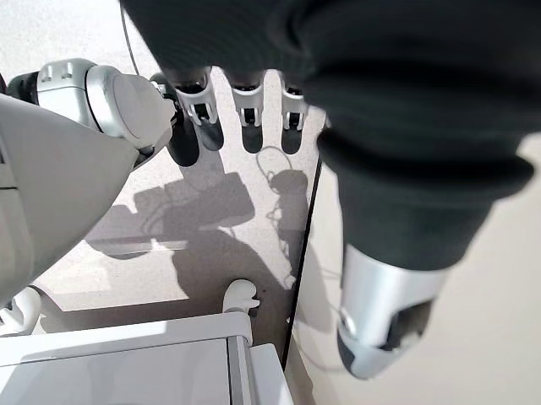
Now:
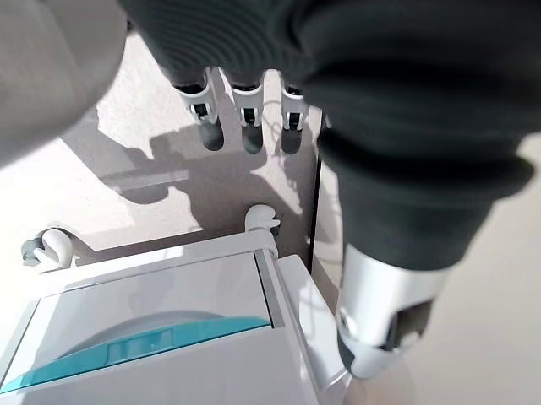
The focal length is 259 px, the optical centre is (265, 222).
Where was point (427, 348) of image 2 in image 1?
out of view
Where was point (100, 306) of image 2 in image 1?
[51, 388]
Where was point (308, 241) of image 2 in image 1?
[287, 321]
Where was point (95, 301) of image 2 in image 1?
[48, 381]
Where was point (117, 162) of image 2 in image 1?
[107, 229]
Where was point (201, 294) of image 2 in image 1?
[162, 387]
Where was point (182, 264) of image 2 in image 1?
[149, 344]
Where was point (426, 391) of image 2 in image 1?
out of view
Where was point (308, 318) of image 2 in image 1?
out of view
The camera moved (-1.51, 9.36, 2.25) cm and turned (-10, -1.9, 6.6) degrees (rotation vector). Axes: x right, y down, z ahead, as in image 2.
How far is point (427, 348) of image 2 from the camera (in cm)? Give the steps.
In image 1: out of view, so can't triangulate
Estimated depth ≈ 46.0 cm
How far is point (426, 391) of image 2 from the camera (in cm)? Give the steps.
In image 1: out of view, so can't triangulate
Estimated depth ≈ 47.9 cm
